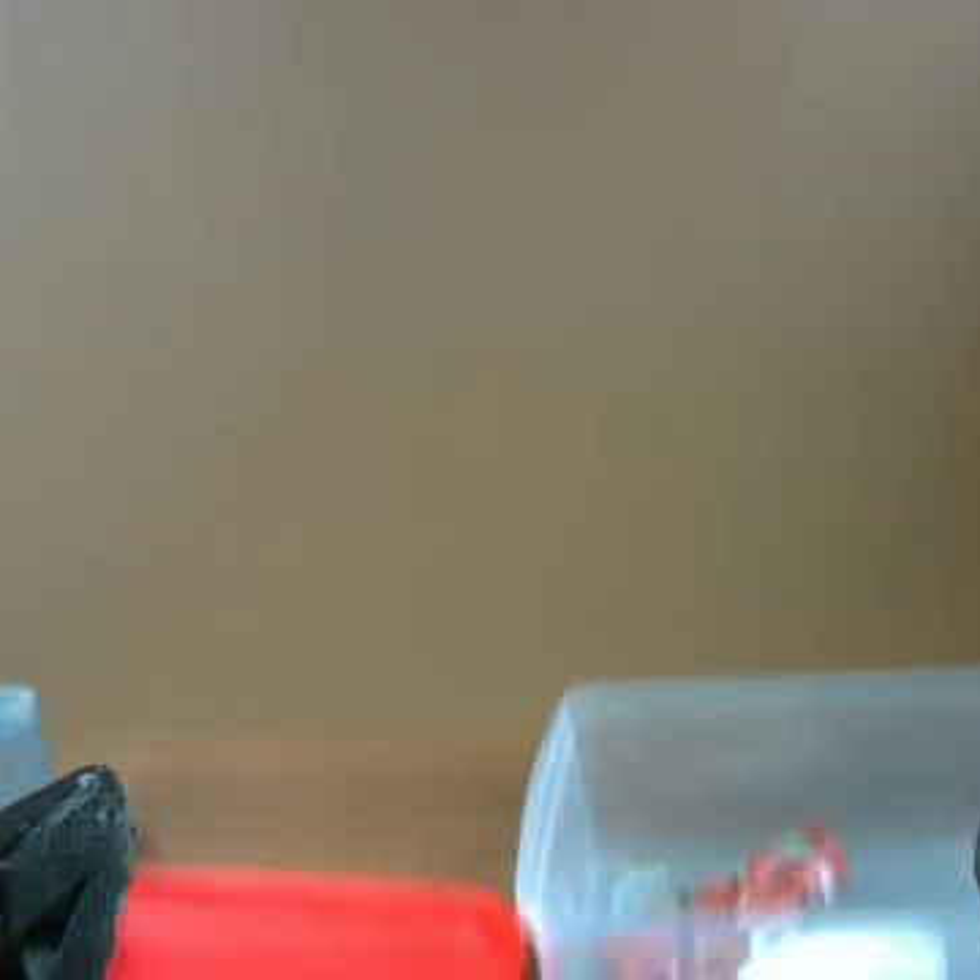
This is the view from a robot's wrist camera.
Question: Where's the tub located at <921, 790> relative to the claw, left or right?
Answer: right

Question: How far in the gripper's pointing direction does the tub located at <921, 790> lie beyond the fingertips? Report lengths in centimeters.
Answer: 26.8

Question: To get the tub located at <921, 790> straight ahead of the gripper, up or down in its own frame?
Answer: down

